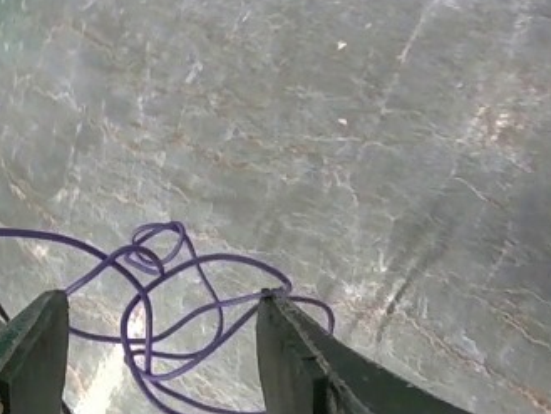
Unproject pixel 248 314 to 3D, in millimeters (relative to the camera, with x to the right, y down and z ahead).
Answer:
(-11, 41, 254)

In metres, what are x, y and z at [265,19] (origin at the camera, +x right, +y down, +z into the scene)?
(-0.004, -0.070, 0.249)

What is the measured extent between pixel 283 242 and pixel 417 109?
6.6 centimetres

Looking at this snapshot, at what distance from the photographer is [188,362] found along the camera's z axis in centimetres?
27.0

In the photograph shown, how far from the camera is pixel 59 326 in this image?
0.421ft

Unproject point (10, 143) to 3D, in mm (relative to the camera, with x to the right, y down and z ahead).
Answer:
(-146, -36, 347)

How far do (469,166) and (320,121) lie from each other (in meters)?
0.05

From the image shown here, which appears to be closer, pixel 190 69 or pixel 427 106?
pixel 427 106

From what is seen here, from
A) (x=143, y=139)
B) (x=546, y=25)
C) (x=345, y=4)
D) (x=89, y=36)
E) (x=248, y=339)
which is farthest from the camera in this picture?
(x=89, y=36)

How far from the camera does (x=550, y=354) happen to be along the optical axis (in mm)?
194

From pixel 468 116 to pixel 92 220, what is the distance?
0.18 m

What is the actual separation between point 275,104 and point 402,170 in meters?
0.06

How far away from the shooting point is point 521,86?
19.9cm

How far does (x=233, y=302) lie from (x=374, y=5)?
0.12 m

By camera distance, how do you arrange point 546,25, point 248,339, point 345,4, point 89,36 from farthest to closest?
point 89,36, point 248,339, point 345,4, point 546,25

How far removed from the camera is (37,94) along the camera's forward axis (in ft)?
1.09

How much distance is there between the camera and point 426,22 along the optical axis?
21.5 centimetres

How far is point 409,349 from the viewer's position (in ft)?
0.71

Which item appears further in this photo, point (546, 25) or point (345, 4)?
point (345, 4)

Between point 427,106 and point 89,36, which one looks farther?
point 89,36

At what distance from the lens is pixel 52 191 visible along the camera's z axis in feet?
1.06

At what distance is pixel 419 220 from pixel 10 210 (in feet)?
0.76

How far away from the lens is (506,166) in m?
0.20
